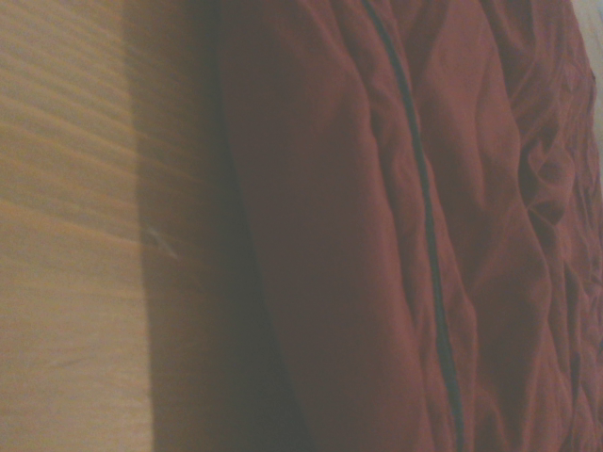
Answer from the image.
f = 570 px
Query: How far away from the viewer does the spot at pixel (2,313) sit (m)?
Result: 0.092 metres
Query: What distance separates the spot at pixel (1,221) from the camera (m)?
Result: 0.095 metres
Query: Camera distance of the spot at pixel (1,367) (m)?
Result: 0.090 metres
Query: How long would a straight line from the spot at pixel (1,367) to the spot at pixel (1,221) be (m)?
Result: 0.023 metres
